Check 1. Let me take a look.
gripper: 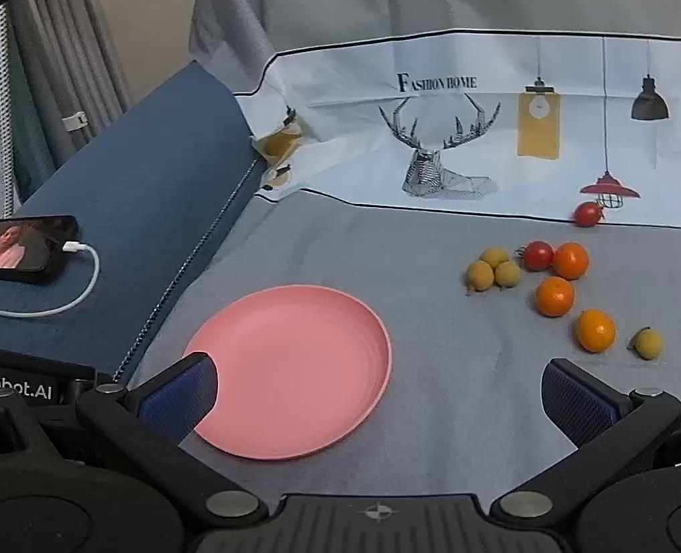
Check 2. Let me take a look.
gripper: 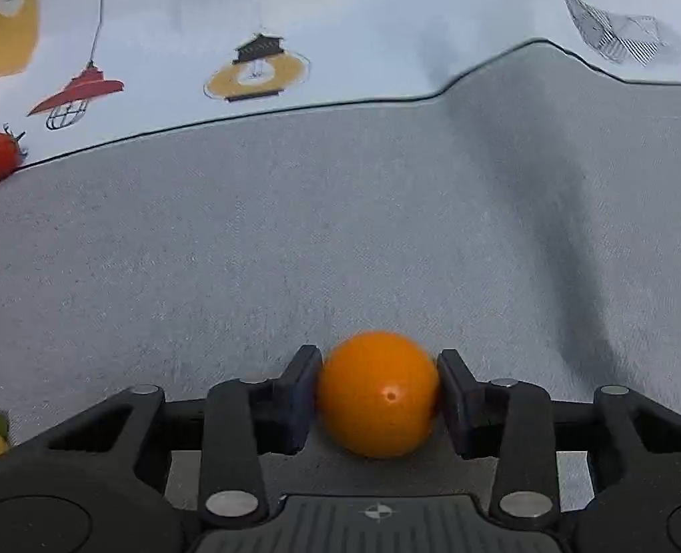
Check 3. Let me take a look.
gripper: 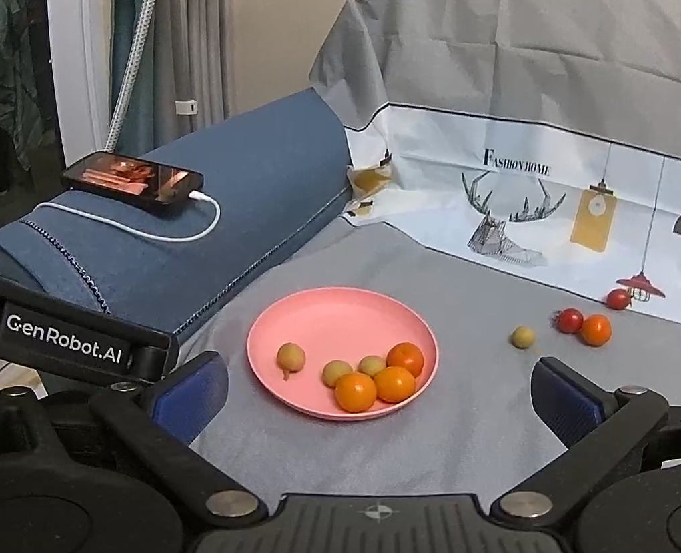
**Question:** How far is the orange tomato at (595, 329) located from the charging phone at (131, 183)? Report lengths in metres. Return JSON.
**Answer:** {"result_m": 0.55}

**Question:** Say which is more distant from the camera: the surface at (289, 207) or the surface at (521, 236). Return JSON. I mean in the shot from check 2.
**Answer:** {"result": "surface at (289, 207)"}

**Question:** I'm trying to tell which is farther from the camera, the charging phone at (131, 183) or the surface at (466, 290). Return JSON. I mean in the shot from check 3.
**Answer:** {"result": "surface at (466, 290)"}

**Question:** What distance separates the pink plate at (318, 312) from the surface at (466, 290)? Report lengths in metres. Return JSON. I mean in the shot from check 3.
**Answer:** {"result_m": 0.20}

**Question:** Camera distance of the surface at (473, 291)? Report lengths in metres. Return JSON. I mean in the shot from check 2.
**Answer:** {"result_m": 0.18}

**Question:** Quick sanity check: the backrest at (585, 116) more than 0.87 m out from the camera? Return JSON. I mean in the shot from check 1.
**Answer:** {"result": false}

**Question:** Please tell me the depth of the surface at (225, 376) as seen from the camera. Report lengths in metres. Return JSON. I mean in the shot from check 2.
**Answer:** {"result_m": 0.17}

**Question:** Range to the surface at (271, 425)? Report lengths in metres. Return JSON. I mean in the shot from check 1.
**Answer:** {"result_m": 0.41}

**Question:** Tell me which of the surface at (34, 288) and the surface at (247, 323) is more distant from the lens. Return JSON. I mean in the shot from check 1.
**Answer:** {"result": "surface at (247, 323)"}

